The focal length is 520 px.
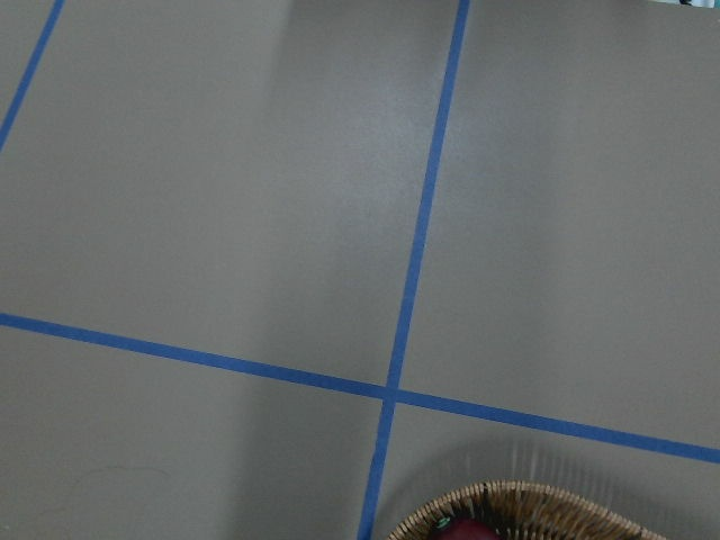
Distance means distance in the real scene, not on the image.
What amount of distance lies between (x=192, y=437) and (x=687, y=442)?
1.237 ft

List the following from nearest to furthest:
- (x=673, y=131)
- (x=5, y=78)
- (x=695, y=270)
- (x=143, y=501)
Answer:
1. (x=143, y=501)
2. (x=695, y=270)
3. (x=673, y=131)
4. (x=5, y=78)

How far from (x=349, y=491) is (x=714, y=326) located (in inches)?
12.36

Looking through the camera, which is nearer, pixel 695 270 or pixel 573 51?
pixel 695 270

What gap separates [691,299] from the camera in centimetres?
41.5

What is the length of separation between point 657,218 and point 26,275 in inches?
21.19

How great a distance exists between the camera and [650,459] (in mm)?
386

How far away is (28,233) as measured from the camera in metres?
0.456

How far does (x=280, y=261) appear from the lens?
43.9 cm

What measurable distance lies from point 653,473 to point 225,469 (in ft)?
1.054

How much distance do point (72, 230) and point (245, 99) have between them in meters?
0.193

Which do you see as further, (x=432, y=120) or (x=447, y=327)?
(x=432, y=120)

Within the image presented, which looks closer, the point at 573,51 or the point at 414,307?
the point at 414,307

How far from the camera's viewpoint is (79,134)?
0.478 meters

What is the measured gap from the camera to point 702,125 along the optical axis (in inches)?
17.82

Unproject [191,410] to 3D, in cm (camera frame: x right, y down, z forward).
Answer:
(-13.3, 11.2, 41.1)

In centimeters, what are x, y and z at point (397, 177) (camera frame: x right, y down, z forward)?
(3.3, -8.0, 45.4)

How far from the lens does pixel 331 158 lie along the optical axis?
18.17 inches

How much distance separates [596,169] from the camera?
1.466 feet

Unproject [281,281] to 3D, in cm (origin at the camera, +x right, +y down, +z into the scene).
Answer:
(-6.6, 1.1, 43.4)

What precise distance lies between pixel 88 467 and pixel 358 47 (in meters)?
0.428

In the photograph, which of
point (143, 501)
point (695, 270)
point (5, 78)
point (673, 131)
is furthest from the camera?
point (5, 78)

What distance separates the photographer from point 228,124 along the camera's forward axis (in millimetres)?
474
